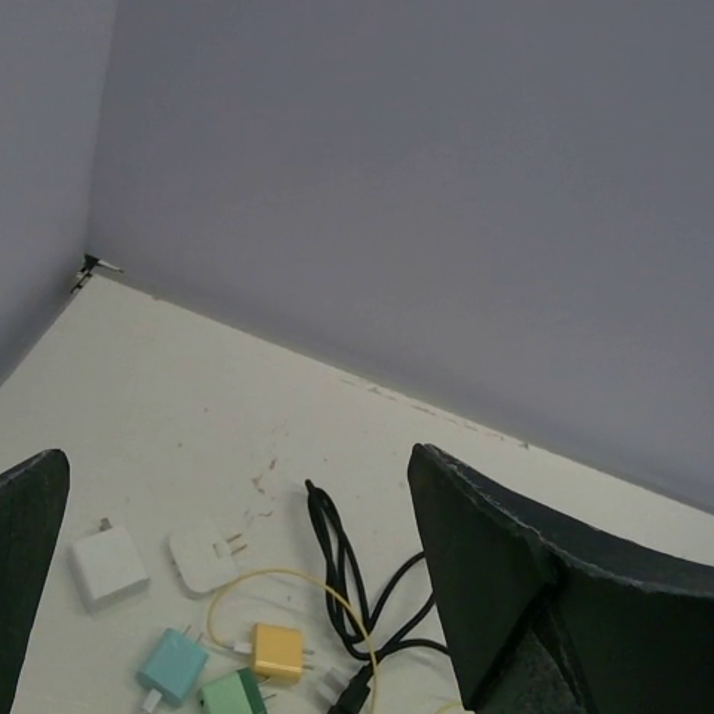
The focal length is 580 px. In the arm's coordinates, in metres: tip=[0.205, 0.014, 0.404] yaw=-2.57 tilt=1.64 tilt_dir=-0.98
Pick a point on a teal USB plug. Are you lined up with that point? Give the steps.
Teal USB plug: pixel (168, 676)
Spot straight below the gripper: below the picture
Offset right in the picture ≈ 0.039 m
Offset up in the picture ≈ 0.066 m
Picture right, in the arm's axes = (cos(yaw), sin(yaw)) = (cos(-2.57), sin(-2.57)) = (-0.841, -0.541)
Picture up, in the arm's axes = (-sin(yaw), cos(yaw)) = (0.541, -0.841)
Move = offset right × picture right + offset up × picture up = 0.039 × (-0.841, -0.541) + 0.066 × (0.541, -0.841) = (0.003, -0.077) m
New position = tip + move = (0.205, 0.014) + (0.003, -0.077) = (0.208, -0.063) m
Distance to move = √(0.003² + (-0.077)²) = 0.077 m
Lined up (within 0.02 m)? 0.077 ≥ 0.02, so no
